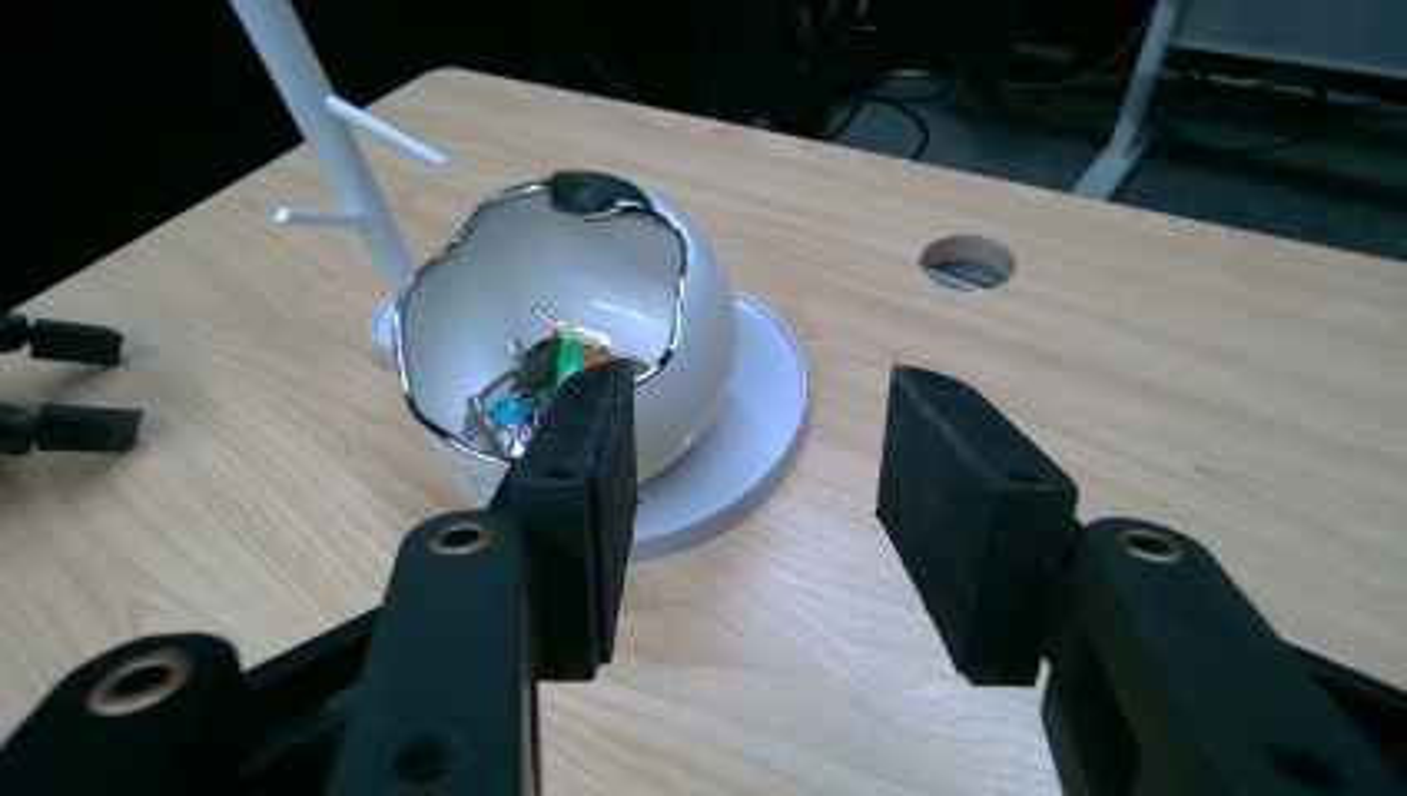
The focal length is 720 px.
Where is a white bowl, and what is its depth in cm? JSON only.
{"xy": [572, 243], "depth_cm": 32.7}
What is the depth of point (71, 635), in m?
0.31
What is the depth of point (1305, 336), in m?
0.33
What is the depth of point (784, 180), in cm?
47.3
